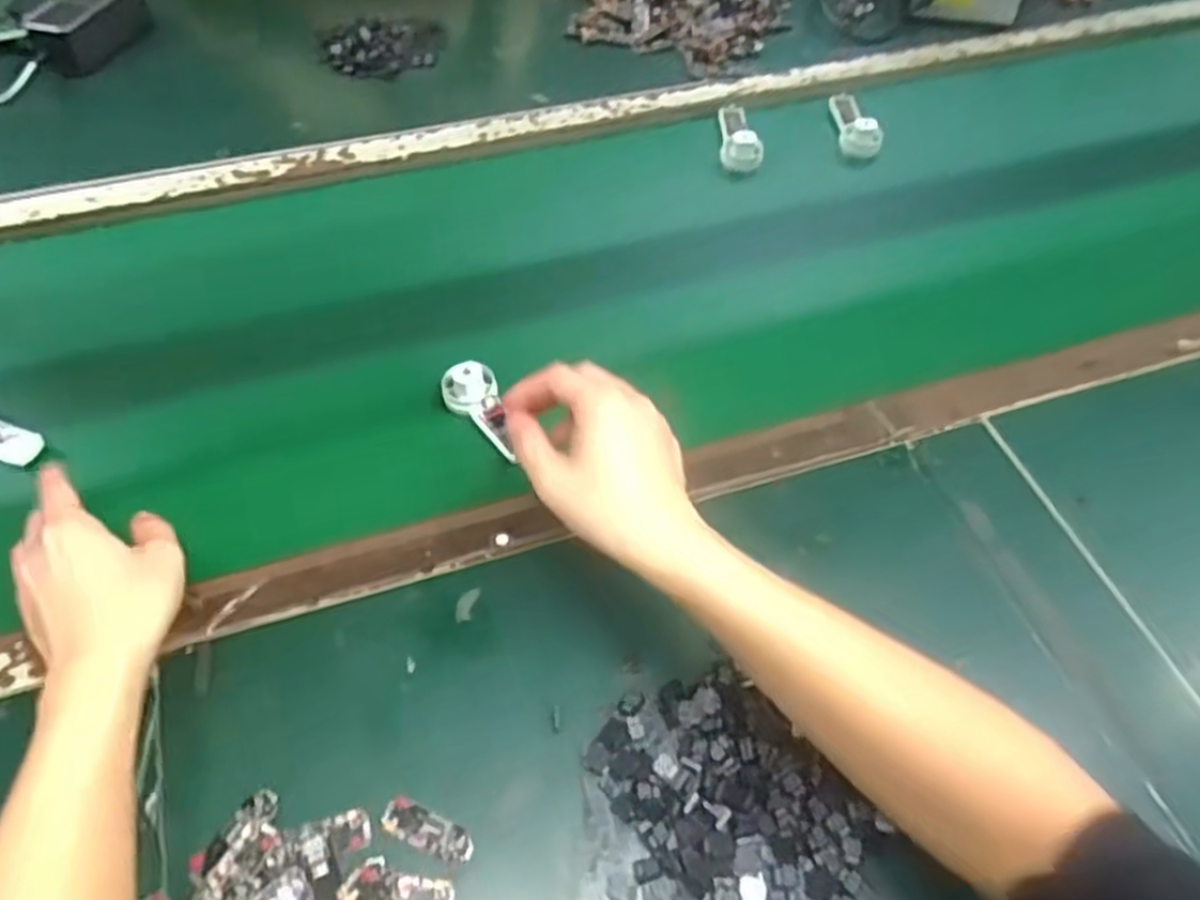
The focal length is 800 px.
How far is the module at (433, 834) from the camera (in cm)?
42.0
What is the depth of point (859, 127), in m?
0.79
